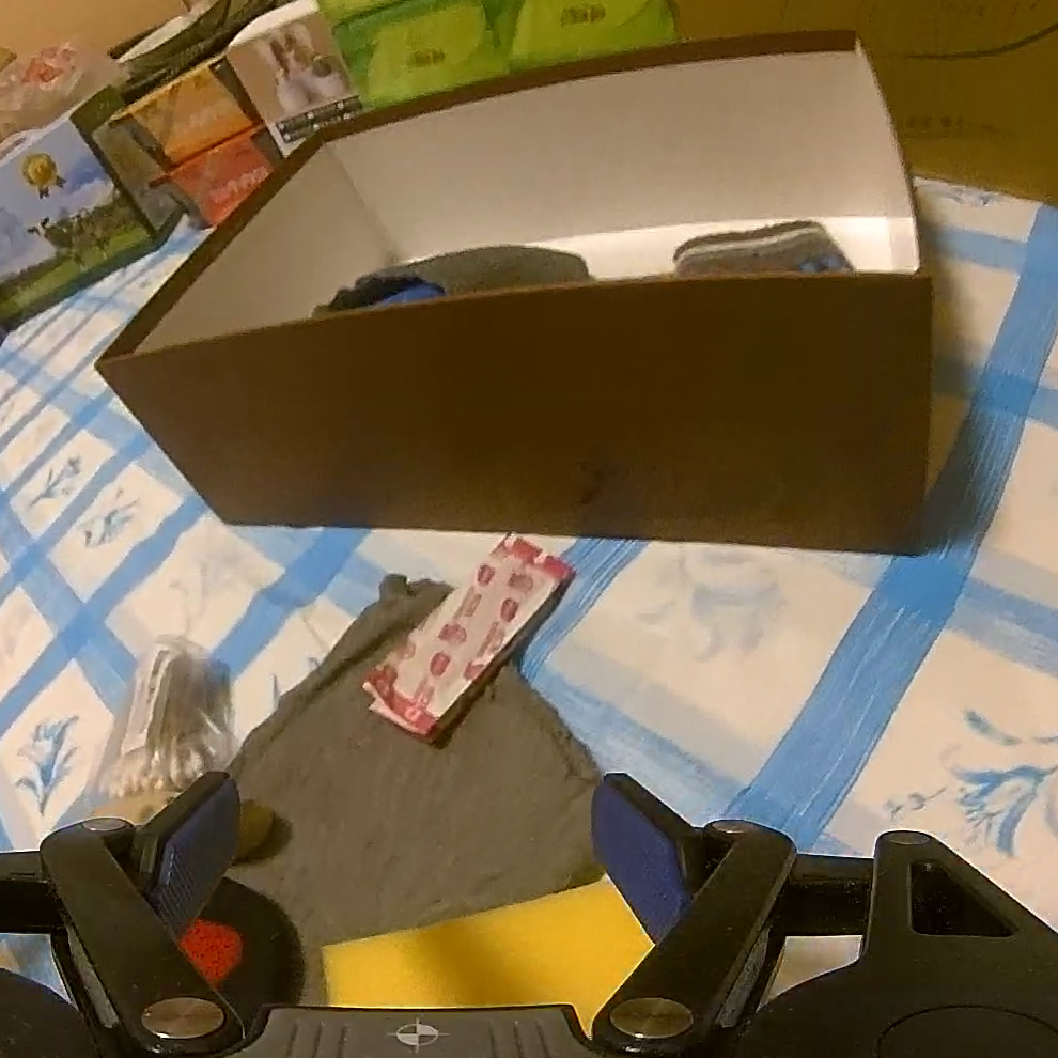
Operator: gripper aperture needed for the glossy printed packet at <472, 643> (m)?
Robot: about 0.031 metres
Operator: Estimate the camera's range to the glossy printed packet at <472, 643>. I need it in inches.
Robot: about 11.3 inches
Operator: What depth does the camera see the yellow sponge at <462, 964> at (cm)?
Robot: about 19.4 centimetres
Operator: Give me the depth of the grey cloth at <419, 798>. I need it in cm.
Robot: about 26.8 centimetres
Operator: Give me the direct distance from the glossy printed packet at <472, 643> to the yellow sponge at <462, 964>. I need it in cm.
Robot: about 12.3 centimetres
